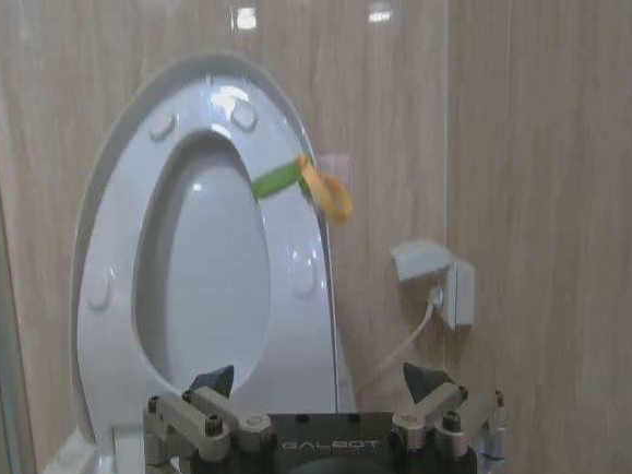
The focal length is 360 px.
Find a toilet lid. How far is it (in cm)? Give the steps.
Location: (200, 277)
Opposite edges: (74, 259), (325, 240)
Apparent span = √((325 - 74)² + (259 - 240)²) = 252 px
Physical span ≈ 38.1 cm
Depth = focal length × physical span / apparent span = 360 × 38.1 / 252 = 54.4 cm
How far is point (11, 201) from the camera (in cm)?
87.1
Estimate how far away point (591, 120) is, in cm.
41.4
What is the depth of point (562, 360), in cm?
46.8
